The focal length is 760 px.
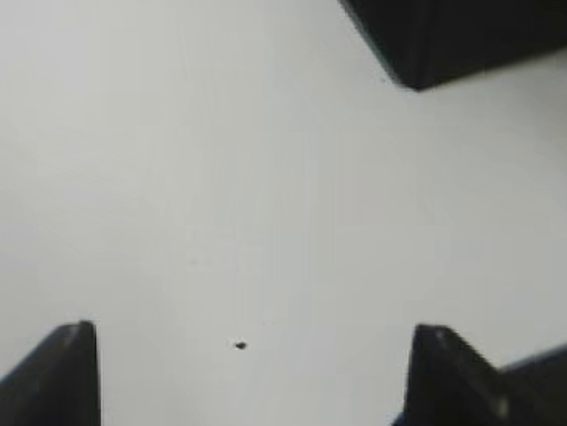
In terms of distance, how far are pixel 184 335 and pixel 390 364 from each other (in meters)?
0.09

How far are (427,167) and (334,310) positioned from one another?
0.09 metres

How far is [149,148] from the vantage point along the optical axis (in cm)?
37.1

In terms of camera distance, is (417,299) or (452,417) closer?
(452,417)

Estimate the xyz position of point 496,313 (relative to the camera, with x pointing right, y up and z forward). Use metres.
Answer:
(0.096, -0.045, 0.355)

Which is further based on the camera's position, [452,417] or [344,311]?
[344,311]

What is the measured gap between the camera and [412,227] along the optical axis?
0.37 m

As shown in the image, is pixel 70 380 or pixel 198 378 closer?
pixel 70 380

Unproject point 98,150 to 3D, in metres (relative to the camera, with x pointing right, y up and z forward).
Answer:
(-0.091, 0.031, 0.368)

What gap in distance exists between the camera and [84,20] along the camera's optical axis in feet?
1.34

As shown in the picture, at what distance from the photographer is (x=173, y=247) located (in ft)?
1.14

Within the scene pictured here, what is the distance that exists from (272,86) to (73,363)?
1.011 feet

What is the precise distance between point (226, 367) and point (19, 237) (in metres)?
0.11

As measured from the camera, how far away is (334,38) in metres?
0.42

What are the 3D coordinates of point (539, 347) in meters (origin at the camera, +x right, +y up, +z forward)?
(0.115, -0.060, 0.356)

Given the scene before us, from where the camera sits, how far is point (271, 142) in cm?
38.0

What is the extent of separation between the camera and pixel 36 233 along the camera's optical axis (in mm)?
343

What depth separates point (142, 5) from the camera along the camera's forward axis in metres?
0.42

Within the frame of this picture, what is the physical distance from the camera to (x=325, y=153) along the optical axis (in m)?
0.38

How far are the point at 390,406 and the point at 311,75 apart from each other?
174 mm

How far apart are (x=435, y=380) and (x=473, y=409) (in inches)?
0.47
